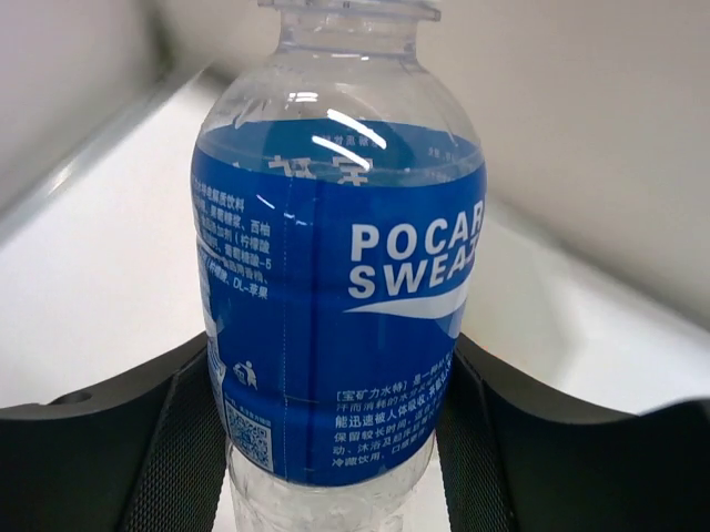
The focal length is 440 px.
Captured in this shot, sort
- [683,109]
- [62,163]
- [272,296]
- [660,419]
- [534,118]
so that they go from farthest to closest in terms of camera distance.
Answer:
1. [62,163]
2. [534,118]
3. [683,109]
4. [272,296]
5. [660,419]

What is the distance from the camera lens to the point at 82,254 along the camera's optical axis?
64.1cm

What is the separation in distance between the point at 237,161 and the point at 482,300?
61.5 centimetres

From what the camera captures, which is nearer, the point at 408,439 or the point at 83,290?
the point at 408,439

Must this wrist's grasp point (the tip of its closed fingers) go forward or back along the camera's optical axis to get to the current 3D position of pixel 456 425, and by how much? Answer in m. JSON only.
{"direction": "back", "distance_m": 0.048}

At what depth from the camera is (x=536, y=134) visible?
543mm

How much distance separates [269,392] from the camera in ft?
0.281

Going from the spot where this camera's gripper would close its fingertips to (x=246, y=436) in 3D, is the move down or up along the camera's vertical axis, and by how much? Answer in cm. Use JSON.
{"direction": "down", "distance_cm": 1.9}

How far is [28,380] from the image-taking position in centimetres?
55.8

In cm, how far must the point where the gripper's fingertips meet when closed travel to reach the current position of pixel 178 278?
54.6

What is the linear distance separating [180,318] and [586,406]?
23.88 inches

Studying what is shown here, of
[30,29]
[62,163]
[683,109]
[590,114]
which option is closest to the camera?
[683,109]

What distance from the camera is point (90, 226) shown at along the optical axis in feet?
2.175

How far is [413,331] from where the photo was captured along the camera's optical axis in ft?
0.271

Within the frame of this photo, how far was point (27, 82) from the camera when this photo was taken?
2.090 feet

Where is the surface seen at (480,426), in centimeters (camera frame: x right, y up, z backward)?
(2.4, -2.9, -8.2)

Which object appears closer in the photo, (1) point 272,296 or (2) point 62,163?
(1) point 272,296

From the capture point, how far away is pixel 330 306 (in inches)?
2.98

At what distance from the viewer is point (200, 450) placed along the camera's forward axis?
103mm

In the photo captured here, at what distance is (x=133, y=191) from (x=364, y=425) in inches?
28.54

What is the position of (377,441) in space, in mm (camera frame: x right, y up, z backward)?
(5, -35, -90)

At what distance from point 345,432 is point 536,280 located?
64.9cm

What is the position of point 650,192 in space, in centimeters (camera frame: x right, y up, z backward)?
(36.7, 10.0, -53.3)

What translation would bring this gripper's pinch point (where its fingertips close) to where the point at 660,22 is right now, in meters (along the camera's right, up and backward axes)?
(0.283, 0.244, -0.241)

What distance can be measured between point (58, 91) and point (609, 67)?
30.63 inches

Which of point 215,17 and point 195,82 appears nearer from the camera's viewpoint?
point 215,17
